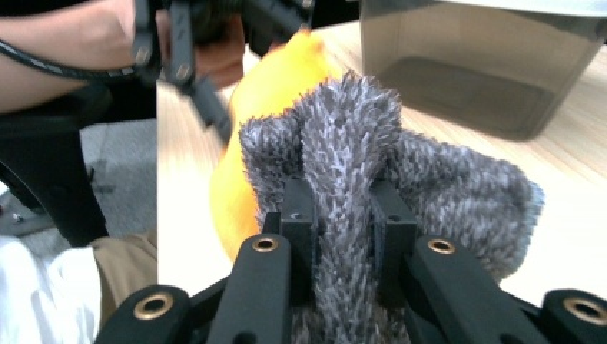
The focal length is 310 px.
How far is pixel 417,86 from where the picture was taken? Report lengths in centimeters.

33.5

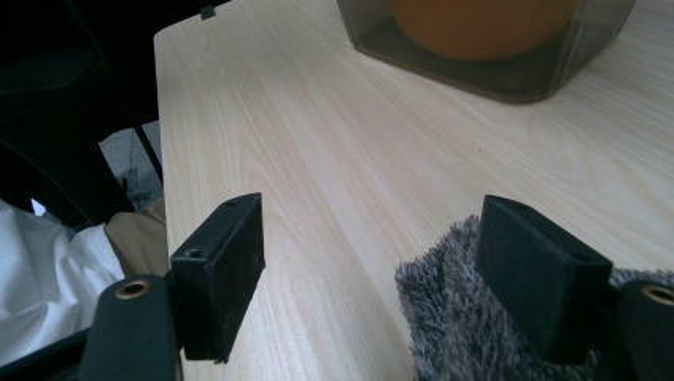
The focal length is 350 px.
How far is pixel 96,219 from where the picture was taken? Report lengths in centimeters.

49.2

